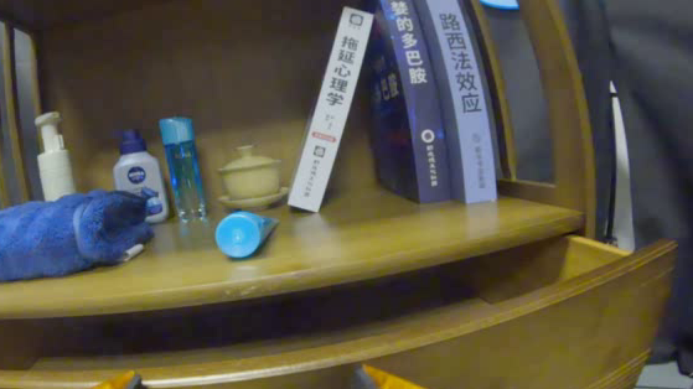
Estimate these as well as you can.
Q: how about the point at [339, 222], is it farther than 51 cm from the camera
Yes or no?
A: no
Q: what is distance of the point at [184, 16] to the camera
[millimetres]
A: 509 mm
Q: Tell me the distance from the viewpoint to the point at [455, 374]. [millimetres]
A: 160 mm
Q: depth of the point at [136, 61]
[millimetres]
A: 498 mm
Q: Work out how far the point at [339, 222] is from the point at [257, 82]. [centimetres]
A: 30.2 cm
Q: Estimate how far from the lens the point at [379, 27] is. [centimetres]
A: 39.3 cm
